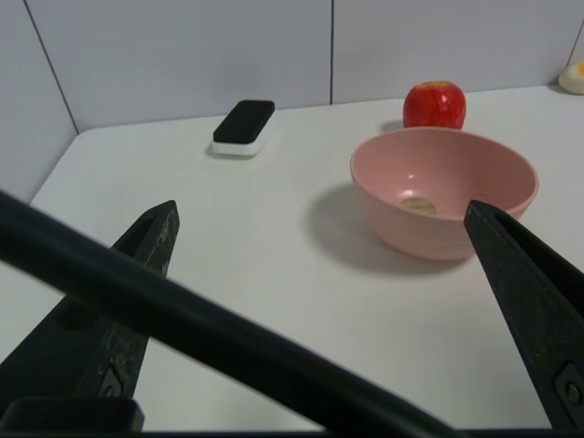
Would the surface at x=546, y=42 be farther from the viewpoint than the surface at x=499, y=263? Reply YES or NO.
YES
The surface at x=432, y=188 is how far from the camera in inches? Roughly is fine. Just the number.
15
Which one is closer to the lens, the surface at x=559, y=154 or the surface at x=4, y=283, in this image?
surface at x=4, y=283
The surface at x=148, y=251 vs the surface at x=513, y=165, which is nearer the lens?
surface at x=148, y=251
